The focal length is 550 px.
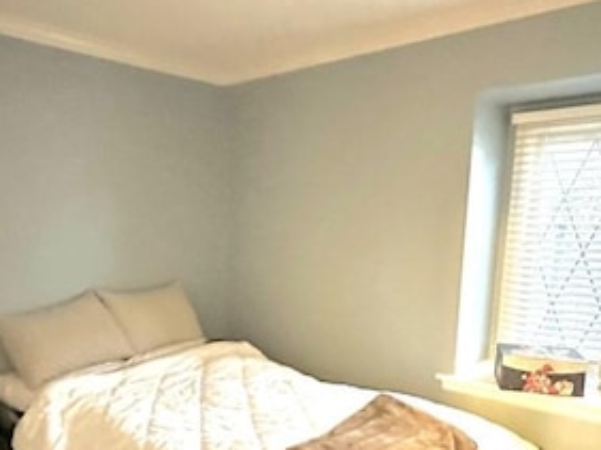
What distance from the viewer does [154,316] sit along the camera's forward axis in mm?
2965

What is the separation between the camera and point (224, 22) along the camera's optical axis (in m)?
2.67

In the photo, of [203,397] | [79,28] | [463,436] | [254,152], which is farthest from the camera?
[254,152]

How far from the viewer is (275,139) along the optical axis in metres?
3.35

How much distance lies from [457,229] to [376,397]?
35.8 inches

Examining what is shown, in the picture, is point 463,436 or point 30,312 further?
point 30,312

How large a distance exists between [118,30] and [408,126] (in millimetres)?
1446

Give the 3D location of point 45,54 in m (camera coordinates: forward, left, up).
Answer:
(2.76, 1.23, 0.78)

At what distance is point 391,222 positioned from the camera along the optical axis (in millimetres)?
2858

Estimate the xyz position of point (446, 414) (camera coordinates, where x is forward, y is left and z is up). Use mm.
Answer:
(2220, -606, -805)

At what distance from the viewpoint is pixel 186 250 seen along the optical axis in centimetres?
340

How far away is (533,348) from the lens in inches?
104

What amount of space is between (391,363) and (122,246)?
1618 millimetres

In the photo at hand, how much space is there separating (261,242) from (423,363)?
4.16 ft

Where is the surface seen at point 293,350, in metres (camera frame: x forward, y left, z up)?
(3.27, 0.05, -0.79)

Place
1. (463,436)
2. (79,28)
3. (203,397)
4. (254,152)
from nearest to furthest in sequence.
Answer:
(463,436)
(203,397)
(79,28)
(254,152)

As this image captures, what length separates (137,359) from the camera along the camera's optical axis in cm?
271

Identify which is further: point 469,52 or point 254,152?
point 254,152

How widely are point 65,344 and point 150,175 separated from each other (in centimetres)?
112

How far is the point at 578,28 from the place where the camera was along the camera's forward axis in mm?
2366

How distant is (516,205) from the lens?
2817mm

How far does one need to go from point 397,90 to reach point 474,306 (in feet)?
3.62

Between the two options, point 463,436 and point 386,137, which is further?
point 386,137
